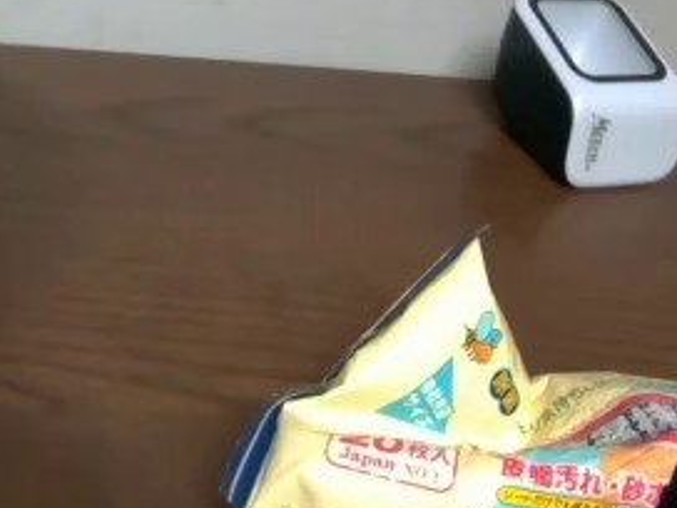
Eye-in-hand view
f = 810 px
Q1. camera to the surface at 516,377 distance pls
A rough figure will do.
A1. The distance from the camera to the surface at 516,377 is 31 centimetres.

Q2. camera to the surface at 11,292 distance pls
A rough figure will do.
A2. The distance from the camera to the surface at 11,292 is 35 centimetres.

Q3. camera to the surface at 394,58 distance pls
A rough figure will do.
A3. The distance from the camera to the surface at 394,58 is 62 centimetres.

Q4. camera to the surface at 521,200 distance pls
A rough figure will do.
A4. The distance from the camera to the surface at 521,200 is 49 centimetres.

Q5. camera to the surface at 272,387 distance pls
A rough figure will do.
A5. The distance from the camera to the surface at 272,387 is 33 centimetres.

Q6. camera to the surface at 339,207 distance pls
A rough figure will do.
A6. The distance from the camera to the surface at 339,207 is 45 centimetres.

